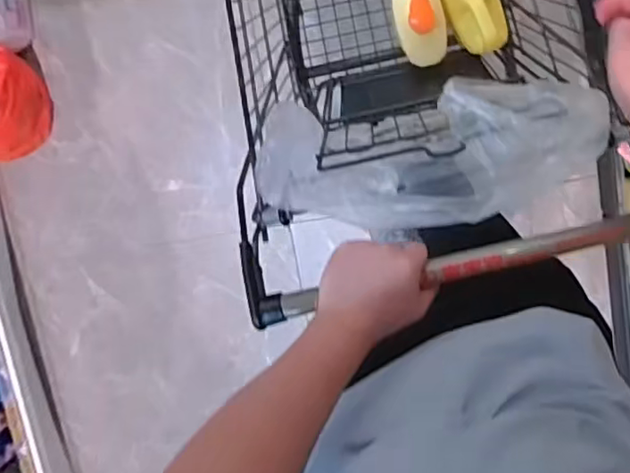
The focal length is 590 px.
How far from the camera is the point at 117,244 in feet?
5.141

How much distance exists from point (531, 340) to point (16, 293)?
4.394 feet

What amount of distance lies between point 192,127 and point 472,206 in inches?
40.20

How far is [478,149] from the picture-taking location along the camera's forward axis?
563mm

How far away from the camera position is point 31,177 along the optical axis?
1616mm

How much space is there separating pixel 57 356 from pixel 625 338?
136.6 cm

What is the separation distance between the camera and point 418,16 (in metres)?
0.745

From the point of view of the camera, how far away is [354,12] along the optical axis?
0.981 metres

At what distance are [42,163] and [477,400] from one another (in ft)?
4.691

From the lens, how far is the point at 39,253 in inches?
63.34

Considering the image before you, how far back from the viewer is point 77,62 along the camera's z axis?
1458 millimetres

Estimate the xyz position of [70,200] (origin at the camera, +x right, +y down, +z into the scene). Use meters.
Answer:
(-0.548, -0.097, 1.499)

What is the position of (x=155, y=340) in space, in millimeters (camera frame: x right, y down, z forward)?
(-375, 245, 1619)

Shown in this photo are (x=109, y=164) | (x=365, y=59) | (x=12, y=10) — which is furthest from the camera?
(x=109, y=164)

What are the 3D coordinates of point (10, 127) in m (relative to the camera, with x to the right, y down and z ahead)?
(-0.604, -0.235, 1.323)

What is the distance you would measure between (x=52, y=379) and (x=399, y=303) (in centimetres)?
129.2

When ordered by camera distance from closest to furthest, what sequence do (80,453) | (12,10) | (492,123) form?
(492,123), (12,10), (80,453)

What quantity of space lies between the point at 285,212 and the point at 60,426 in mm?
1225

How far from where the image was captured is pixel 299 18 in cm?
100.9

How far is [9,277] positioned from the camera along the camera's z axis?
1.544m

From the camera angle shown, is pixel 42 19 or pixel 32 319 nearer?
pixel 42 19

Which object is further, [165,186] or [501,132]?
[165,186]

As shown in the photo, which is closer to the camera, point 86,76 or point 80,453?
point 86,76
